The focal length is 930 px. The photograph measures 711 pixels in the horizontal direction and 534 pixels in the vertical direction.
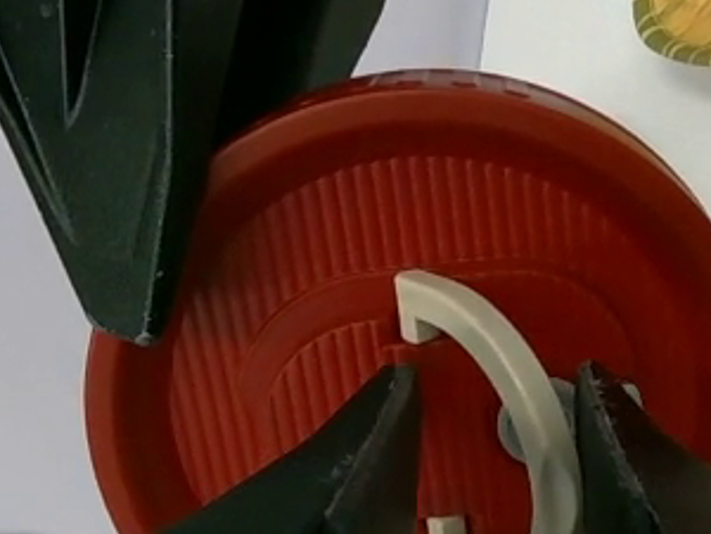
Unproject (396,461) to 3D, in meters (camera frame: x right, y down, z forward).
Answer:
(0.005, 0.022, 0.103)

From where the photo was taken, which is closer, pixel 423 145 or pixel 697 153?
pixel 423 145

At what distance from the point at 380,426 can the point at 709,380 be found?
65 millimetres

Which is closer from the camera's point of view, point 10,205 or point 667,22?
point 667,22

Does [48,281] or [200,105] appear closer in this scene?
[200,105]

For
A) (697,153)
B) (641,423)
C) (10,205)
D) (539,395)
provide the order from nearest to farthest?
(641,423)
(539,395)
(697,153)
(10,205)

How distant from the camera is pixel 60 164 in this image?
146 mm

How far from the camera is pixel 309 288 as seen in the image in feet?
0.505

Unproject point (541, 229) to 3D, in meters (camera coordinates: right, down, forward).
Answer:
(0.030, -0.006, 0.145)

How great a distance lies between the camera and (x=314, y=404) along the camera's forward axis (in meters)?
0.159

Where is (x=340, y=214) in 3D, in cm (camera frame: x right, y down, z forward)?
(-0.2, -0.8, 15.0)

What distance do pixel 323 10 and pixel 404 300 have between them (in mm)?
55

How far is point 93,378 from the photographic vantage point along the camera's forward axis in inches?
6.30

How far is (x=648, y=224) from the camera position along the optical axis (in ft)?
0.461

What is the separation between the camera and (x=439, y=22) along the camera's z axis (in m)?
0.746

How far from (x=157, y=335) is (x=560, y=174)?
6.6 cm

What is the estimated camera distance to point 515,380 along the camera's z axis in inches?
5.30

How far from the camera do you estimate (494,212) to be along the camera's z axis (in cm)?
14.5

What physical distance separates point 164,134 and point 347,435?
2.09 inches

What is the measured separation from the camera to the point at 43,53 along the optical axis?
0.147 meters

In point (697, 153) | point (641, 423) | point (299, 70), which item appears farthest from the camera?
point (697, 153)

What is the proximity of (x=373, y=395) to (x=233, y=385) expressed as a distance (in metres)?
0.043
